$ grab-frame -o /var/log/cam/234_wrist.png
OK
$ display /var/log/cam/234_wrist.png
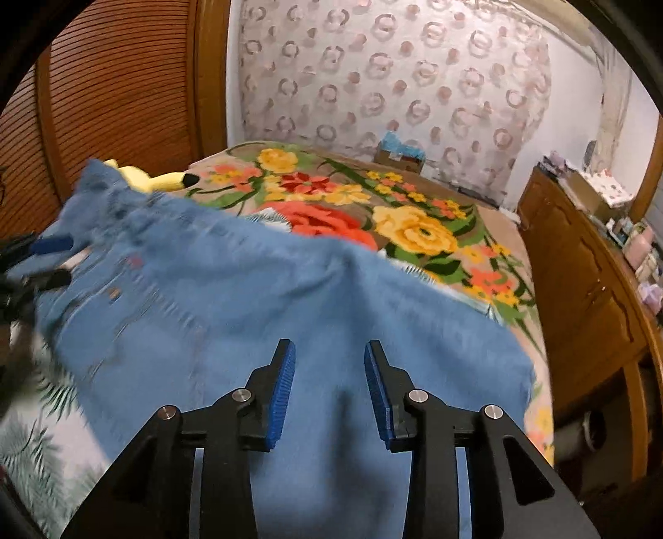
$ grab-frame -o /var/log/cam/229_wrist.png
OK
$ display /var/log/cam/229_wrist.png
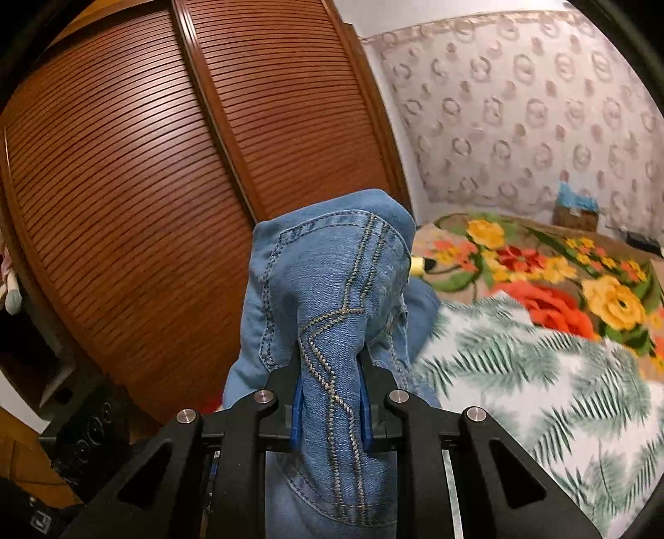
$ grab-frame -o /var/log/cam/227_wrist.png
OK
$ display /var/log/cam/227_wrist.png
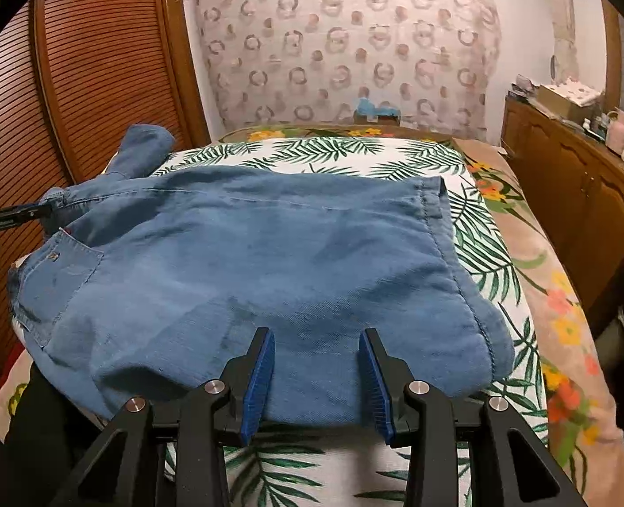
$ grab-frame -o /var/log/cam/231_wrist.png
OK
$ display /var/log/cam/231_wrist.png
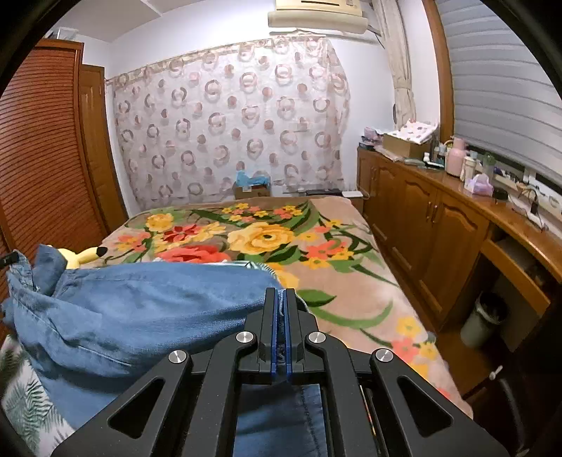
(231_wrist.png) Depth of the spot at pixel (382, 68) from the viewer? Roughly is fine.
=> About 142 centimetres.
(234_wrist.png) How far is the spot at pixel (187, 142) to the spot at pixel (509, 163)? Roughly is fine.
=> Roughly 197 centimetres in a straight line.
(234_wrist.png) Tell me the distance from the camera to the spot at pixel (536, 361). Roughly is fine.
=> Somewhere near 49 centimetres.
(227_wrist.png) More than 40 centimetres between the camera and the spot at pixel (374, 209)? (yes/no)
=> No.
